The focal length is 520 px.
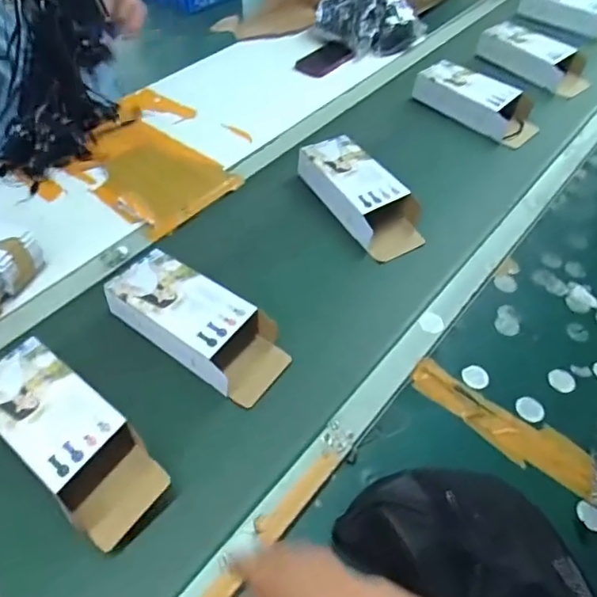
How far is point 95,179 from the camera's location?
0.931m

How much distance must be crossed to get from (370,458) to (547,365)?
0.958 feet

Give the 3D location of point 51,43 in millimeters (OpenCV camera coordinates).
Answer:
(-406, -419, 860)

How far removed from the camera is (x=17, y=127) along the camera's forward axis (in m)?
0.946

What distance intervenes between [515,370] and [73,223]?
28.06 inches

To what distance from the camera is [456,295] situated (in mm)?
765

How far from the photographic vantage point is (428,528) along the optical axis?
1.712ft

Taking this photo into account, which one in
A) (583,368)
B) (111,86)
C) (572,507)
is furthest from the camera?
(111,86)

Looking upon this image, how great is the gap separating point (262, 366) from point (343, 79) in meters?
0.717

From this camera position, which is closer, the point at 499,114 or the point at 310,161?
the point at 310,161

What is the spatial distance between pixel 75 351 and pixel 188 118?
0.557 metres

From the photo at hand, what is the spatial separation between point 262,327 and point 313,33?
926 millimetres

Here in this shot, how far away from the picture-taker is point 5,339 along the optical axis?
0.708 meters

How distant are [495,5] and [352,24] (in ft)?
1.582

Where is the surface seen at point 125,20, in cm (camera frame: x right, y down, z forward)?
(-34.1, -54.8, 103.0)

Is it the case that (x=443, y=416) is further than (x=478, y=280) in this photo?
No

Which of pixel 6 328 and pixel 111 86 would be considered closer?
pixel 6 328

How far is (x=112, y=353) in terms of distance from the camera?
0.725 m

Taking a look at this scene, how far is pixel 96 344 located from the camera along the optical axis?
0.732 metres

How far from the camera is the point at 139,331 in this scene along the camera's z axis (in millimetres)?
703

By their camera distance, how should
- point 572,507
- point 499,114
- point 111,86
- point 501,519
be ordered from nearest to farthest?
point 501,519, point 572,507, point 499,114, point 111,86

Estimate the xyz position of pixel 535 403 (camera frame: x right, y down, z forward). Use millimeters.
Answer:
(306, 135, 674)

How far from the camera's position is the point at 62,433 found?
565 mm
